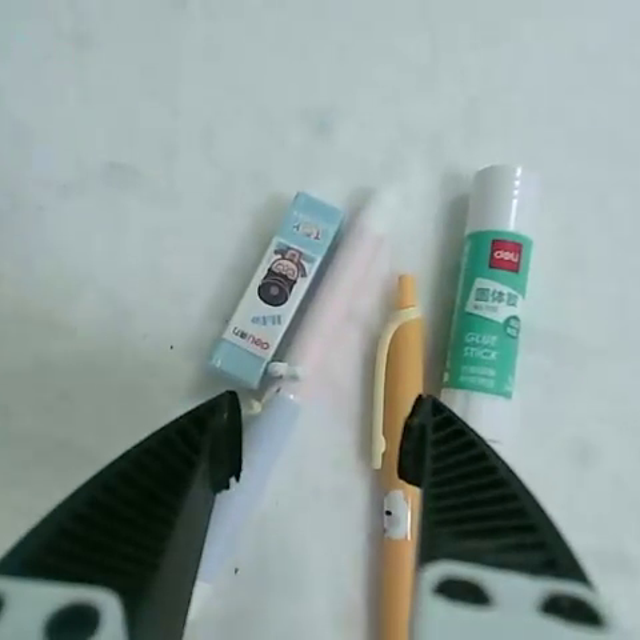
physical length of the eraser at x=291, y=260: 2 inches
